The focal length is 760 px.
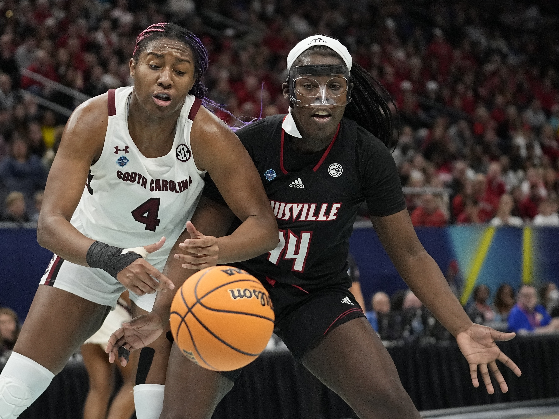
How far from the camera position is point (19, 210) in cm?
756

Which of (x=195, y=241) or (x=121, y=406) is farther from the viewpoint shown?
(x=121, y=406)

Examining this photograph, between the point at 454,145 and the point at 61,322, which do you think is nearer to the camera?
the point at 61,322

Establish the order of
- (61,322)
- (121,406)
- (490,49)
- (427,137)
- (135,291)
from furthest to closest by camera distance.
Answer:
(490,49), (427,137), (121,406), (61,322), (135,291)

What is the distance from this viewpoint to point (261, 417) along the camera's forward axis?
650 cm

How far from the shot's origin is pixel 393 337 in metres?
7.51

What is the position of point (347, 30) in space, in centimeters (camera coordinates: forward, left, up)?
(1520, -135, 356)

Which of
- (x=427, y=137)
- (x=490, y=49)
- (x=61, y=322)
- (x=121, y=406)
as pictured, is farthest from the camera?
(x=490, y=49)

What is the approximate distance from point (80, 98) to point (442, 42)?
8.85 metres

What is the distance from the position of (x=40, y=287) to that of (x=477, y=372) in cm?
451

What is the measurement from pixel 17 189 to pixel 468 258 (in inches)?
225

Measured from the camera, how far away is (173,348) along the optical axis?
3.44m

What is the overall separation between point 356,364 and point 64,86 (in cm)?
796

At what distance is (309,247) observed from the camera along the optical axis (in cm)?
352

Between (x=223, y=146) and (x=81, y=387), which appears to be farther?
(x=81, y=387)

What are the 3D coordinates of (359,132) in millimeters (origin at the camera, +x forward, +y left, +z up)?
(3616, -377, 364)

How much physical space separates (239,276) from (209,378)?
0.51 meters

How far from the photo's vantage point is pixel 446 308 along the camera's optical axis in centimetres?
340

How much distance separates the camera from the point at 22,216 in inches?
302

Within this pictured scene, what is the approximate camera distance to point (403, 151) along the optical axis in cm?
1173

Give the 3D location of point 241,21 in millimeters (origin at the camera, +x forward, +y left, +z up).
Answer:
(14087, 712, 3485)

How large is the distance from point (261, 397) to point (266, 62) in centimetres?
748

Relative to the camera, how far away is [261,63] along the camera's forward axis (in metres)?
12.4
